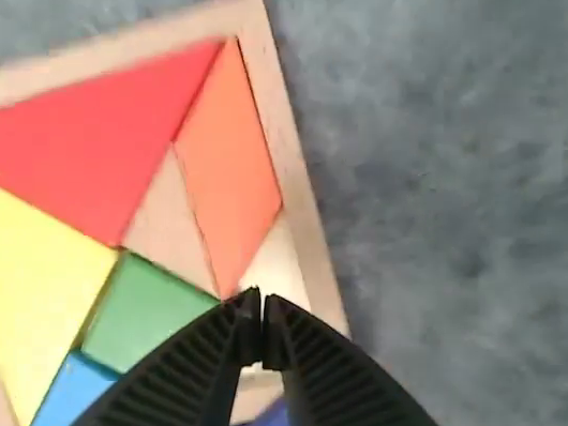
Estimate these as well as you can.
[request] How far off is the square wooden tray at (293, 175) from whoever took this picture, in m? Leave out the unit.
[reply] 0.141
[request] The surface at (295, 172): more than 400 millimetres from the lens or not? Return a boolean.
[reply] false
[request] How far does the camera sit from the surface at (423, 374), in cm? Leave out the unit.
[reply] 15.0
